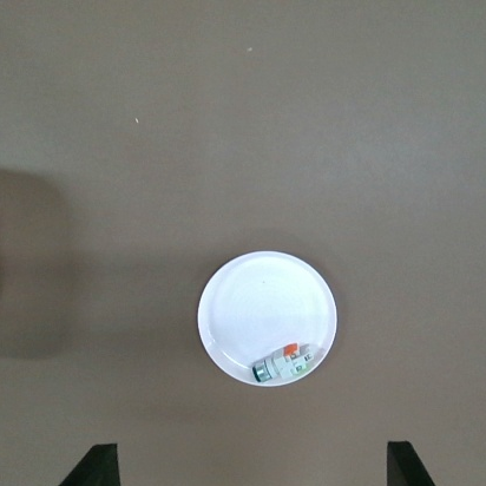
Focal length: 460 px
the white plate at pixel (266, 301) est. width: 184 mm.
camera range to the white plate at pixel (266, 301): 611 mm.
